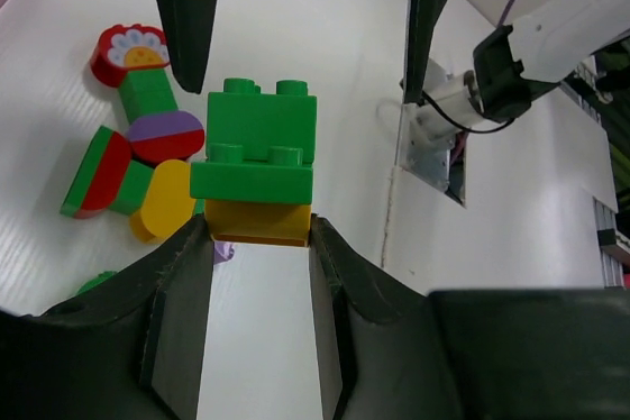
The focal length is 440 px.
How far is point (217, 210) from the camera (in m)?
0.129
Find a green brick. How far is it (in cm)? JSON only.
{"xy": [247, 118], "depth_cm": 12.5}
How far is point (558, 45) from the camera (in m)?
0.410
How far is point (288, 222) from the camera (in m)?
0.129
